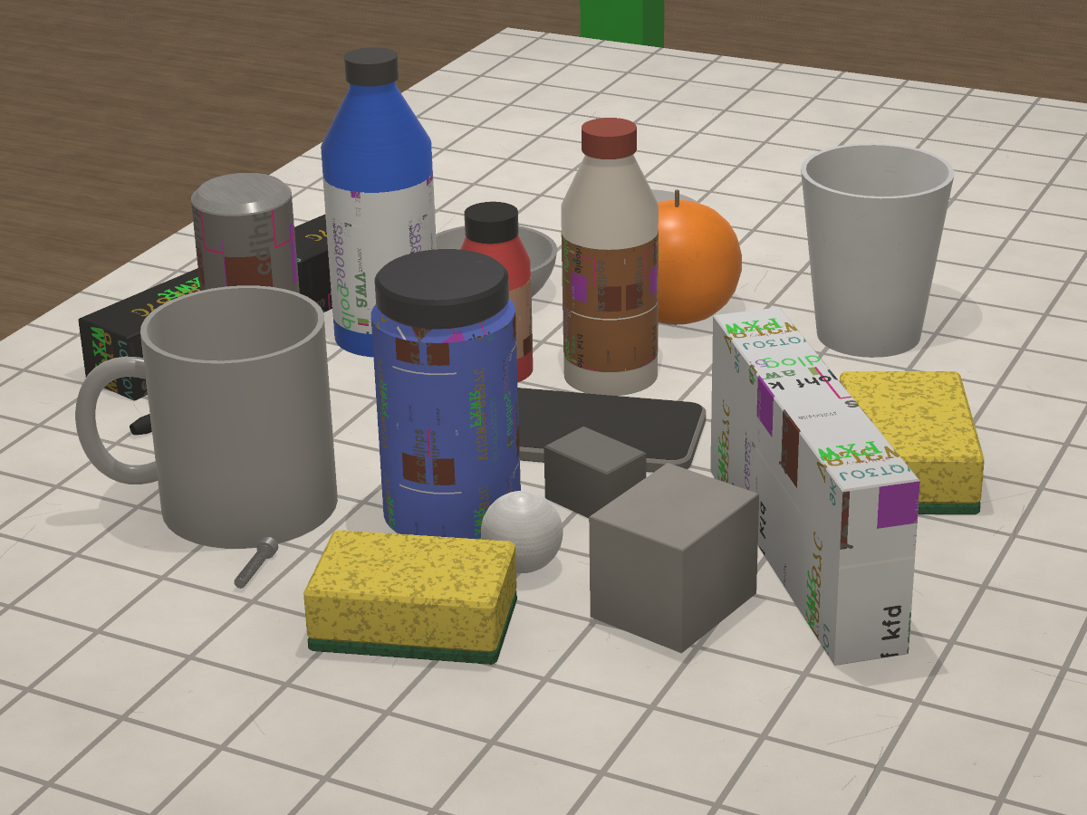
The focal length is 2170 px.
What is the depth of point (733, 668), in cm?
97.7
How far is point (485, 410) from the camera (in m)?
1.039
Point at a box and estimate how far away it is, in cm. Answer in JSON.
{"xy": [815, 484], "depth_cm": 97.0}
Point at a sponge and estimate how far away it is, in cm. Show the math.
Position in the image: (411, 597)
Edges: (304, 589), (515, 603)
Apparent size = sqrt((515 - 304)^2 + (603 - 589)^2) = 211 px
Actual size ≈ 9.9 cm
Depth = focal length * actual size / apparent size = 2170 * 9.9 / 211 = 101.8 cm
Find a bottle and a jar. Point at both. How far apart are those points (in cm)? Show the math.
Bottle: at (372, 190), depth ≈ 122.1 cm
Jar: at (445, 390), depth ≈ 102.8 cm
Difference across the image ≈ 12.4 cm
Depth difference = 122.1 - 102.8 = 19.3 cm
Total distance = sqrt(difference across the image^2 + depth difference^2) = sqrt(12.4^2 + 19.3^2) = 22.9 cm
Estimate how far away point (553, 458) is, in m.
1.100
